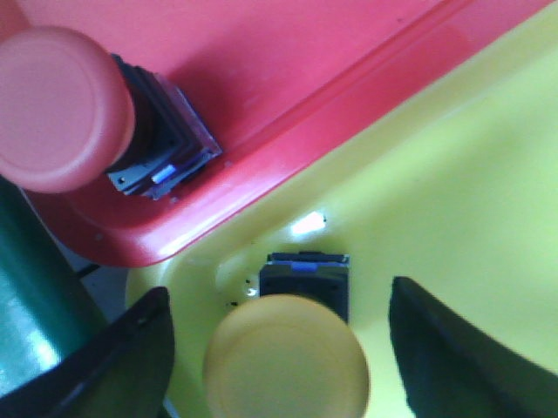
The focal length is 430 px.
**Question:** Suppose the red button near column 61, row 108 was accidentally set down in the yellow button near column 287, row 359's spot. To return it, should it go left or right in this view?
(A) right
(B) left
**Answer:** (B) left

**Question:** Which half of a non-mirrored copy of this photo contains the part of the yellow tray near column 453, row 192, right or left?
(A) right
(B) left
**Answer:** (A) right

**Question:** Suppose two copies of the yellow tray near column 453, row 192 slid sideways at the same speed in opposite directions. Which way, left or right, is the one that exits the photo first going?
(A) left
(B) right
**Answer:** (B) right

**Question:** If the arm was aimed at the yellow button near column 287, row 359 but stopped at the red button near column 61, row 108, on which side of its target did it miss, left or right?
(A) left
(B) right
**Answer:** (A) left

